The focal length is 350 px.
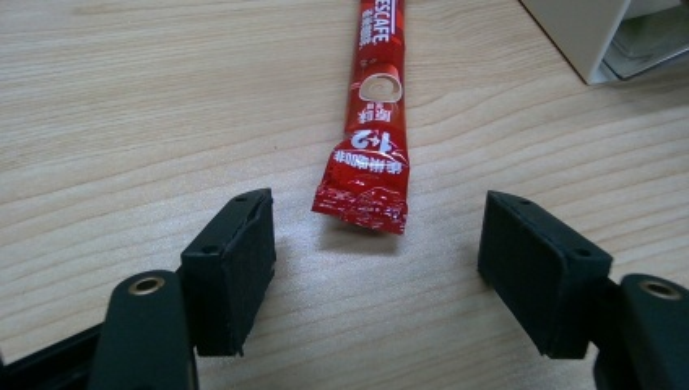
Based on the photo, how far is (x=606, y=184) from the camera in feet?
0.400

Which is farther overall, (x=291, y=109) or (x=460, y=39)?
(x=460, y=39)

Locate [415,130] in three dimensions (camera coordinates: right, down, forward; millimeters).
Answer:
(26, -24, 133)

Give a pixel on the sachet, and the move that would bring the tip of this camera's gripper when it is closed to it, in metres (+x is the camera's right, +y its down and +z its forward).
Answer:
(369,132), offset (-0.002, -0.027, -0.001)

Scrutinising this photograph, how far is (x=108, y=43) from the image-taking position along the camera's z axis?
0.156m

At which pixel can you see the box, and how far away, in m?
(595,39), 0.136 m

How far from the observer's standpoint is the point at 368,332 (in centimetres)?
9.8

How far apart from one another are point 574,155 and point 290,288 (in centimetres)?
11.1

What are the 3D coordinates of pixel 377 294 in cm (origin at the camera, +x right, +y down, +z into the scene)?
(1.0, 2.9, 10.3)

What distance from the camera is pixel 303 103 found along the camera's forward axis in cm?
13.9

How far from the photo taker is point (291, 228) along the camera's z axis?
0.113 metres

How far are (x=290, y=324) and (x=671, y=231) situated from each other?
0.408 ft

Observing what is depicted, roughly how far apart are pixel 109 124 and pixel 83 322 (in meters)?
0.073

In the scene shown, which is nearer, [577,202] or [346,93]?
[577,202]

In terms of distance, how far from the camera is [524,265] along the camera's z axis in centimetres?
7.4

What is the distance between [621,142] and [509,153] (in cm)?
4.4

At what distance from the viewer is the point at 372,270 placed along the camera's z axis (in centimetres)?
10.6

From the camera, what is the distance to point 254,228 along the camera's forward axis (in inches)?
3.10

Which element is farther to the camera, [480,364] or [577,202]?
[577,202]
